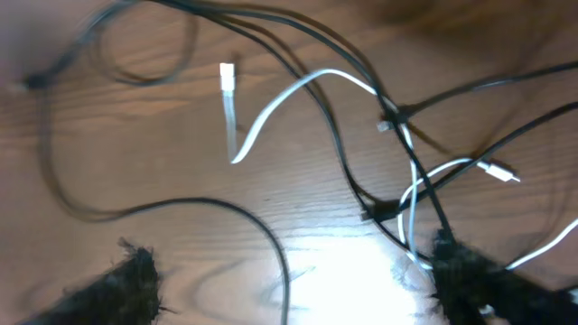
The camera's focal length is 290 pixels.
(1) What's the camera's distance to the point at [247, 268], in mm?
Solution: Roughly 315 millimeters.
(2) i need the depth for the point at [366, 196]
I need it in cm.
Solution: Roughly 26.9 centimeters.
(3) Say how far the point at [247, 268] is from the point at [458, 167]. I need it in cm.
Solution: It comes to 22.7 centimeters.
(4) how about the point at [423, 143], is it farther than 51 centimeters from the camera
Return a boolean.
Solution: False
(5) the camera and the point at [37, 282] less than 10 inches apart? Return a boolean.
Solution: False
